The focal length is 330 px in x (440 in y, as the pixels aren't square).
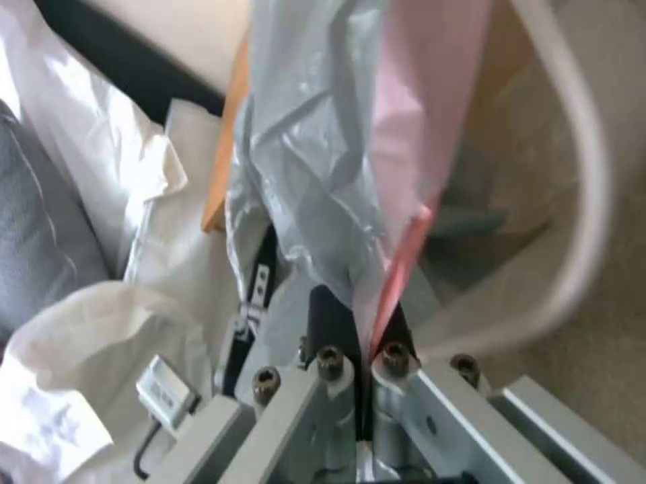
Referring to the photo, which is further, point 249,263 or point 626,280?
point 626,280

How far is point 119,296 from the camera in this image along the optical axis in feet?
1.430

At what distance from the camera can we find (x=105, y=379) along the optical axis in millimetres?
408

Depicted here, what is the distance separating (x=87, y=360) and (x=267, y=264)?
0.851 ft

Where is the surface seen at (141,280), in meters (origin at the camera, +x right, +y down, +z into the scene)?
(-0.308, 0.047, 0.554)

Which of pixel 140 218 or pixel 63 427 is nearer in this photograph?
pixel 63 427

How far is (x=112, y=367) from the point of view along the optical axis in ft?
1.356

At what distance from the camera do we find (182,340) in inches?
19.17

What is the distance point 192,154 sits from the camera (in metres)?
0.669

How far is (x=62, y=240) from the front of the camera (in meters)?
0.583

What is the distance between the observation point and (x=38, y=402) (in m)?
0.350

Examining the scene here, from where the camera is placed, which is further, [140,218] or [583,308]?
[140,218]

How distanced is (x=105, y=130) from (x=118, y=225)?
0.141 meters

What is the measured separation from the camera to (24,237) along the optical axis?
0.545 m

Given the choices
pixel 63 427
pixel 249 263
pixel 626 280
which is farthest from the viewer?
pixel 626 280

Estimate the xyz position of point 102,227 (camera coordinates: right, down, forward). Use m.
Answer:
(-0.447, -0.024, 0.660)

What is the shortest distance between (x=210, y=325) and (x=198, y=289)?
0.052 metres

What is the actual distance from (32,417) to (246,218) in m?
0.319

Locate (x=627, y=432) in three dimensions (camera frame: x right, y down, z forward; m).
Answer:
(0.377, 0.176, 0.404)

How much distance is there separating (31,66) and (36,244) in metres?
0.248

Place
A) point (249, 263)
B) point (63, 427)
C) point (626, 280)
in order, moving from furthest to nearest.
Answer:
point (626, 280) → point (63, 427) → point (249, 263)

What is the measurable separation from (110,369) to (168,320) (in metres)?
0.082

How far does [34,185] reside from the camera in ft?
1.849
